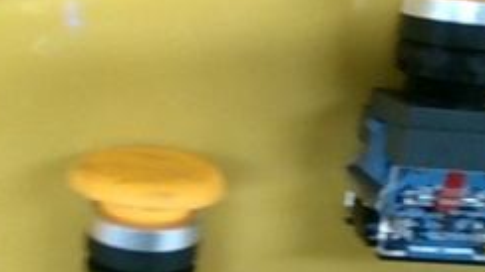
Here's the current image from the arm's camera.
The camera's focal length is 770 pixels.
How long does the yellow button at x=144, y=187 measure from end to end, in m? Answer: Approximately 0.036 metres.
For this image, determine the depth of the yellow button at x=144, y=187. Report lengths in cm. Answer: Approximately 18.1 centimetres.
